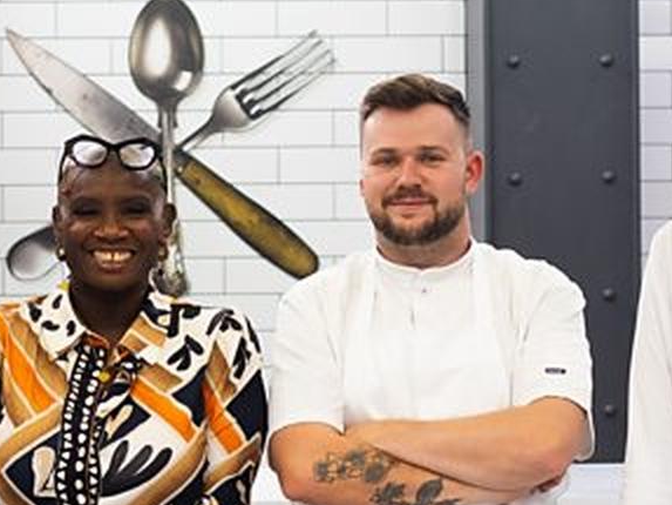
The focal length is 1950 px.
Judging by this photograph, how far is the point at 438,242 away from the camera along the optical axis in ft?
10.00

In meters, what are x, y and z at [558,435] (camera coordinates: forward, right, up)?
(2.96, 0.33, -0.27)

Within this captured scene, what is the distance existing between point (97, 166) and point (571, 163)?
2.74 metres

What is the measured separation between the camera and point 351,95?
5.86 metres

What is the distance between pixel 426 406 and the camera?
3.04 m

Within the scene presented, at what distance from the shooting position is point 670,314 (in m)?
2.95

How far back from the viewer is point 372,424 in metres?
2.99

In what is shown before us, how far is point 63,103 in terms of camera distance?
580 cm

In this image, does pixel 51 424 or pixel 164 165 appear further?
pixel 164 165

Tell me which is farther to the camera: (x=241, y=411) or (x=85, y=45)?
(x=85, y=45)

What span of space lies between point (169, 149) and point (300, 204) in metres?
0.42

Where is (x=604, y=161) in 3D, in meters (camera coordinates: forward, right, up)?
(5.37, 0.73, 0.25)

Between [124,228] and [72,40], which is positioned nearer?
[124,228]

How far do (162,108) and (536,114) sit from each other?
1.14 meters

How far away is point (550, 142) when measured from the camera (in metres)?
5.36

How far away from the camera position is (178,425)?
280 centimetres

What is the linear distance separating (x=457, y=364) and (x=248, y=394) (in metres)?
0.37

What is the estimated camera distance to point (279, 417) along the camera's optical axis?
9.90 ft

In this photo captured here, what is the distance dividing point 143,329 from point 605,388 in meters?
2.76

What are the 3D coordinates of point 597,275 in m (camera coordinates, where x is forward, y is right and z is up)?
(5.38, 0.71, -0.06)

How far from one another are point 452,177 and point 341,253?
2.82m
